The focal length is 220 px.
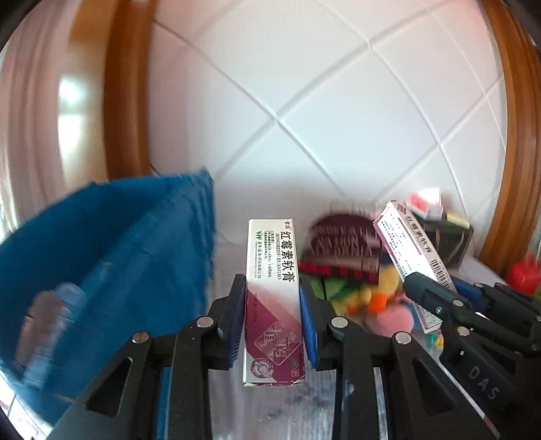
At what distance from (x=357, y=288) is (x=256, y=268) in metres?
0.394

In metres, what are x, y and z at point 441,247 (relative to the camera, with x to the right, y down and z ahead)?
(0.584, 0.089, 0.563)

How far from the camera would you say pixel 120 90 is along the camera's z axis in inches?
18.36

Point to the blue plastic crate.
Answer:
[106,256]

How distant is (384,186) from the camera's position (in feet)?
2.186

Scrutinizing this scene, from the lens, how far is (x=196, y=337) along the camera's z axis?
2.64 inches

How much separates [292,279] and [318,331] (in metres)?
0.041

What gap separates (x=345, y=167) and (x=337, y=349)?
0.664 meters

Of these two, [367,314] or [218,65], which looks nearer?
[367,314]

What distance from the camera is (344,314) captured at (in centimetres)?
43.3

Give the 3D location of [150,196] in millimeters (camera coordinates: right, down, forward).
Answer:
(-335, -69, 537)

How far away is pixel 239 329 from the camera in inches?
3.48

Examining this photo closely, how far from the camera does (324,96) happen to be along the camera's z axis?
1.868 ft

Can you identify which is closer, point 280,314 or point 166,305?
point 280,314

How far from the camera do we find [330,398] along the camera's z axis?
0.278m

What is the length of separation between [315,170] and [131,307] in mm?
628

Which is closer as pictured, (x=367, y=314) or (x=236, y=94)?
(x=367, y=314)

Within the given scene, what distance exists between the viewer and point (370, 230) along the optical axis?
0.447 metres
